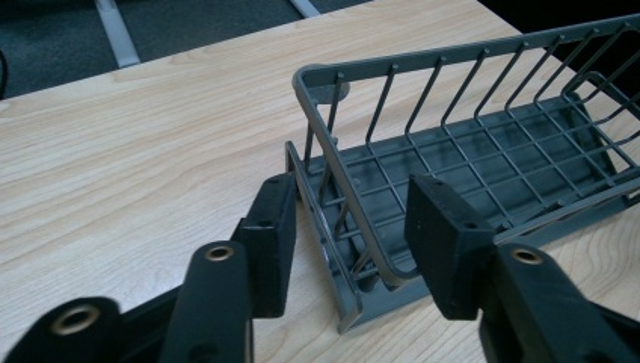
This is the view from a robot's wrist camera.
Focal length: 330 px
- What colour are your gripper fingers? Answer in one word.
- Black
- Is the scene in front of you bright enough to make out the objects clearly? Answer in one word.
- Yes
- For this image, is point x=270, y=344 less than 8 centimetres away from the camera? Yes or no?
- no
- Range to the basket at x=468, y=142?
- 24.9 centimetres
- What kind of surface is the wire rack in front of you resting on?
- A light wood-grain tabletop
